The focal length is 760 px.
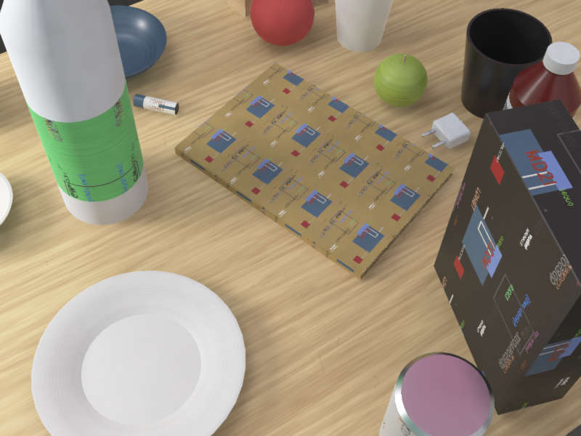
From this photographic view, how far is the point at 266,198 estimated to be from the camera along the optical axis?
784 mm

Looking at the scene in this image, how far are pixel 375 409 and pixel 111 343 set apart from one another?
9.68 inches

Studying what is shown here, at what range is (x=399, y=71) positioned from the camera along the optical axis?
83.4cm

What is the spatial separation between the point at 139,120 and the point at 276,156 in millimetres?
166

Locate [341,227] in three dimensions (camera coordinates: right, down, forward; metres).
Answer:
(0.052, 0.010, 0.765)

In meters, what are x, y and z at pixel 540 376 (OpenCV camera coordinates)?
(0.200, 0.126, 0.608)

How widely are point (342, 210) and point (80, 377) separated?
301mm

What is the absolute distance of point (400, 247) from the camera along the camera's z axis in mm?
766

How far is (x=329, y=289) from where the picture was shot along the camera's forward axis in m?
0.737

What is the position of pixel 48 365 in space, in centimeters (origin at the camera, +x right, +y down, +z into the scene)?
(-21.4, 13.0, 67.2)

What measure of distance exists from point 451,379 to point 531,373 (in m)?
0.075

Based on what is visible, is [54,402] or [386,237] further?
[386,237]

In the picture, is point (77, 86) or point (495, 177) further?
point (77, 86)

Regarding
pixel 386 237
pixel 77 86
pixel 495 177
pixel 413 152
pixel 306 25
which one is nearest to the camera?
pixel 495 177

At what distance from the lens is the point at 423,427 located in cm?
54.8

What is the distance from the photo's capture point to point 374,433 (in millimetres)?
657

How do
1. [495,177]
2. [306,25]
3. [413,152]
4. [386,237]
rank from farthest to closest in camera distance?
1. [306,25]
2. [413,152]
3. [386,237]
4. [495,177]

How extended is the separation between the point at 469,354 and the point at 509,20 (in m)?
0.379

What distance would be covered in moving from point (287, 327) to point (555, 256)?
0.282 m

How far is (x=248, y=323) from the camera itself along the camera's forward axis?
715 mm

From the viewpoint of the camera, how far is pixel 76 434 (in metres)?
0.637

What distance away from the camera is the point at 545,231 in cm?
51.8
